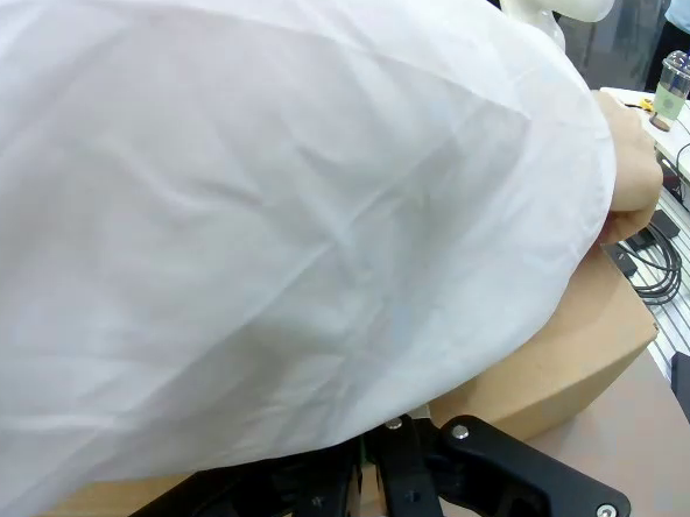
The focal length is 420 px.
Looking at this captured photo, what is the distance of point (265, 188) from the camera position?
62 millimetres

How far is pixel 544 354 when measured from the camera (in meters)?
0.183

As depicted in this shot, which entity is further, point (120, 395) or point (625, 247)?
point (625, 247)

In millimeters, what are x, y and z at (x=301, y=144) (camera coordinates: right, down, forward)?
(-7, -17, 63)

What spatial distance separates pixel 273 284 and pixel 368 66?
0.131ft

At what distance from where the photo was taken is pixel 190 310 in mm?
61

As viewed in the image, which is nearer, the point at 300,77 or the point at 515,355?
the point at 300,77

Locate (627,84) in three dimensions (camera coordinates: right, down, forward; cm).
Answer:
(236.6, -144.0, 275.0)

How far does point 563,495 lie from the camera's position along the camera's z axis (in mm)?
67

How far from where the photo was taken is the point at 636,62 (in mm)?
2602

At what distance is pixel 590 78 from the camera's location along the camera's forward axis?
2926 mm

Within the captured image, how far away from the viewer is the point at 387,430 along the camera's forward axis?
0.097 metres

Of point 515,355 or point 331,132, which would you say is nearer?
point 331,132

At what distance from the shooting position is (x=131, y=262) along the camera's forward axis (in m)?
0.057

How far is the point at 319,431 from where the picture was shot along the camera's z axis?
3.26 inches

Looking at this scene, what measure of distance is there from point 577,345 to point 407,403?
0.143 m

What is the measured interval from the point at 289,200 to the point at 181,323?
2.5 cm

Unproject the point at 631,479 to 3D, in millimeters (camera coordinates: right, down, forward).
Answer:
(201, 154, 217)

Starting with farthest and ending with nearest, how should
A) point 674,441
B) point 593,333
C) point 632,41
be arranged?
point 632,41 → point 674,441 → point 593,333

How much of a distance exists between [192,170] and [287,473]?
0.068 m

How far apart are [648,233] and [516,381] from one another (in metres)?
0.607

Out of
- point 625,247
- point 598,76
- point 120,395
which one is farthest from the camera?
point 598,76

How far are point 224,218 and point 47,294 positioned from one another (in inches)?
1.22
